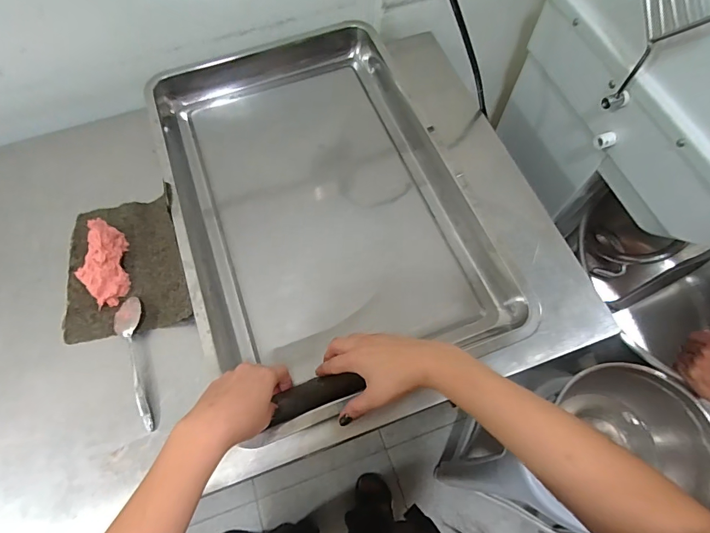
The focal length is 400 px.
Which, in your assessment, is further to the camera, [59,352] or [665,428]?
[665,428]

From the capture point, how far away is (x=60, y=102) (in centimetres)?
64.9

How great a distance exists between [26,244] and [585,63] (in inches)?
35.62

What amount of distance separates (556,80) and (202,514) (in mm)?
1331

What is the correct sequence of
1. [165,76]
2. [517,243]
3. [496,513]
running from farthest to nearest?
[496,513], [165,76], [517,243]

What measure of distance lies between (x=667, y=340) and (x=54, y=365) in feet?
4.222

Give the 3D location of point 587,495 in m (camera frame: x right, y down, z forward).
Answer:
(0.170, 0.167, 0.291)

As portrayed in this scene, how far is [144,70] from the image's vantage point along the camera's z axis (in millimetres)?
652

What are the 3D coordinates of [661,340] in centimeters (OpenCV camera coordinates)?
(78.7, 19.1, 102.6)

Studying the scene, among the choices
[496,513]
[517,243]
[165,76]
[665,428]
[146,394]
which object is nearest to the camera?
[146,394]

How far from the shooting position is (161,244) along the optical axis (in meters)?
0.568

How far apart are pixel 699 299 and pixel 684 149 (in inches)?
25.47

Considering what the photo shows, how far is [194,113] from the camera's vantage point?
656 mm

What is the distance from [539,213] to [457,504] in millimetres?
1002

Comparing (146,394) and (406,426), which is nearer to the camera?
(146,394)

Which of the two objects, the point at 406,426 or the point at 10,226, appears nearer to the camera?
the point at 10,226

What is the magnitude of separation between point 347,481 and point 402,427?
22.4cm

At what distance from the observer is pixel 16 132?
672mm

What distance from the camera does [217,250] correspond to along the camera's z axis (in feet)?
1.840

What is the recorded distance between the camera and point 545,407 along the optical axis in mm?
331

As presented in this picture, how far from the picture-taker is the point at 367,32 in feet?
2.230

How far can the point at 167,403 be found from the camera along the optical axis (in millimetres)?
484

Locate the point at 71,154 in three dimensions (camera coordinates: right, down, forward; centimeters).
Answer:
(-44.1, -17.4, 62.0)
